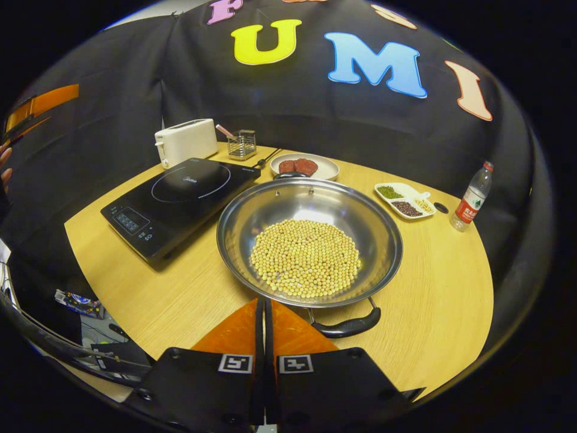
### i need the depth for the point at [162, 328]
The camera is 17.4cm from the point at [162, 328].

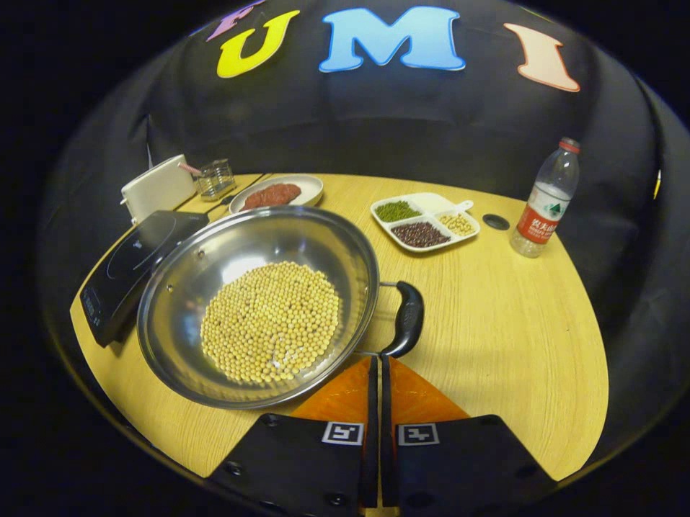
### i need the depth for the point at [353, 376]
The camera is 11.5cm from the point at [353, 376].

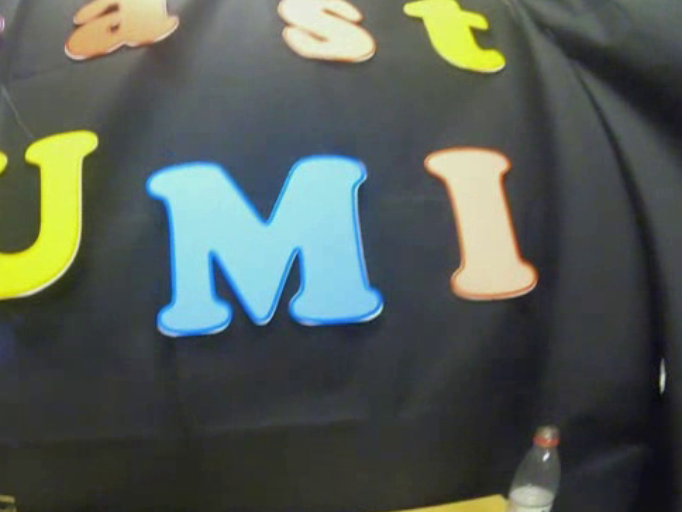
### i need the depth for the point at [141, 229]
The camera is 68.0cm from the point at [141, 229].

